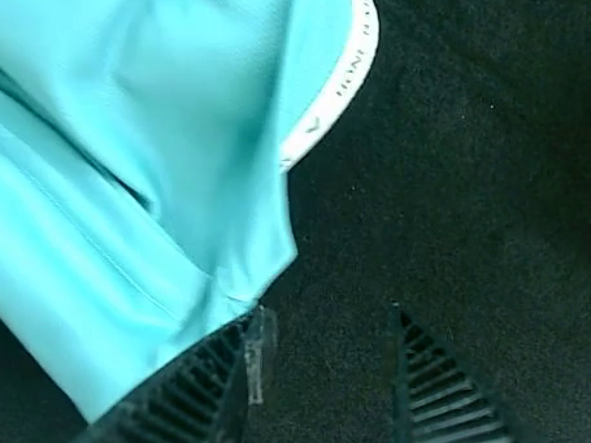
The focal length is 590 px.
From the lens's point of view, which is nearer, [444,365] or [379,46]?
[444,365]

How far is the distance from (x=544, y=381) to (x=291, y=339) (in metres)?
0.098

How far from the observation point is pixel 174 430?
94mm

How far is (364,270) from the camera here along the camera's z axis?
0.211m

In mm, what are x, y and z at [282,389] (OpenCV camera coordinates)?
(-5, 61, 215)

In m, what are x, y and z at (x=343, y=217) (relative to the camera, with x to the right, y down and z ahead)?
(0.017, -0.001, 0.208)

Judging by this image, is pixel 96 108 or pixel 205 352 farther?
pixel 96 108

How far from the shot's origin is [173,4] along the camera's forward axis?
17.8cm

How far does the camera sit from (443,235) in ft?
0.694

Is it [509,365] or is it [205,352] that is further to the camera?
[509,365]

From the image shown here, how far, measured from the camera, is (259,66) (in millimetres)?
180

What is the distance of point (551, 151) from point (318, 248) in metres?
0.089

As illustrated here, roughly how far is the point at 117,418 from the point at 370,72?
14.5 cm

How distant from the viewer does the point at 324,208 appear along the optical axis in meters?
0.207

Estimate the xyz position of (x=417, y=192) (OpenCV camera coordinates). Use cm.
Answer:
(4.3, -1.0, 20.9)

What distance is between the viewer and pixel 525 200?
0.212 meters

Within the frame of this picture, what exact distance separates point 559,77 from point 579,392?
118 mm

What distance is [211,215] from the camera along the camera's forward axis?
7.30 inches

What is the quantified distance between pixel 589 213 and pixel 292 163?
111 millimetres

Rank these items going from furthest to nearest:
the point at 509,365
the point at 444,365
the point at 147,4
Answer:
1. the point at 509,365
2. the point at 147,4
3. the point at 444,365

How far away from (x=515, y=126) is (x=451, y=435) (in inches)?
5.69

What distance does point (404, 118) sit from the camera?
0.672 ft

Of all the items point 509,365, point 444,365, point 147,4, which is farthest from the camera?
point 509,365
